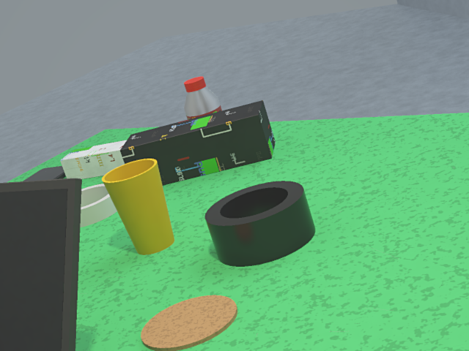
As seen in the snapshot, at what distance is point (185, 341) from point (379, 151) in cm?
44.8

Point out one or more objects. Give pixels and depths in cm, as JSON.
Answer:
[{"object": "coaster", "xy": [189, 323], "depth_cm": 91.0}]

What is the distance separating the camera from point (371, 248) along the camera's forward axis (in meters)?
0.955

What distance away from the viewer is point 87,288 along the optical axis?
1078mm

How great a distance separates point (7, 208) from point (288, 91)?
388.5 cm

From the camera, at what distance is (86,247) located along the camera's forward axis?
120.6 cm

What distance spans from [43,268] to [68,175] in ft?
2.214

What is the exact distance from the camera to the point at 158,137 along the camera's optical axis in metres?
1.342

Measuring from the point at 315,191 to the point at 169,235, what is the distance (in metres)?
0.180

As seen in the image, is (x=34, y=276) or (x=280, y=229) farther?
(x=280, y=229)

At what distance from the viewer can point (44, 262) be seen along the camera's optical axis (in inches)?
33.39

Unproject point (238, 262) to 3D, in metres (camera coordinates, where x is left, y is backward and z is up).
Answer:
(-0.004, -1.008, -0.090)

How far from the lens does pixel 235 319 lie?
0.898m

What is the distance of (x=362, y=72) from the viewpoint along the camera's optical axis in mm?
4638

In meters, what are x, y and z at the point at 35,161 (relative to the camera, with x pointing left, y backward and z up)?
(1.006, -4.901, 0.069)

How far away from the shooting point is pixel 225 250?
3.322ft

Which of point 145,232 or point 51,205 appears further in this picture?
point 145,232
